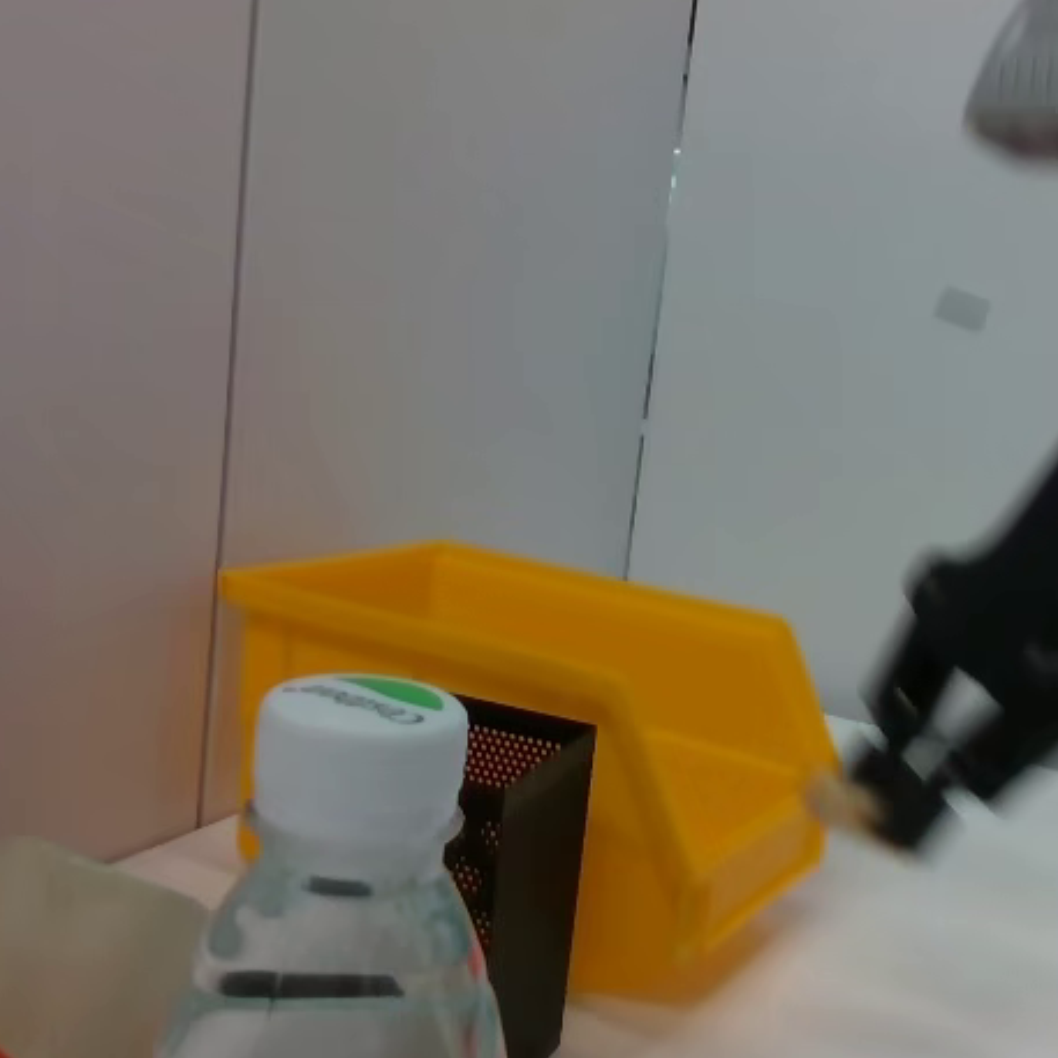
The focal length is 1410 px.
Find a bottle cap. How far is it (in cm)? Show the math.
Location: (359, 753)
Edges: (255, 755), (463, 765)
Span in the image = √((463 − 255)² + (765 − 755)²) = 208 px
Actual span ≈ 3.1 cm
Distance = focal length × actual span ÷ span in the image = 1410 × 3.1 ÷ 208 = 21.0 cm
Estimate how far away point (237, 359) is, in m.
0.573
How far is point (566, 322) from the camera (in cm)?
82.8
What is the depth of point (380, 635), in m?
0.513
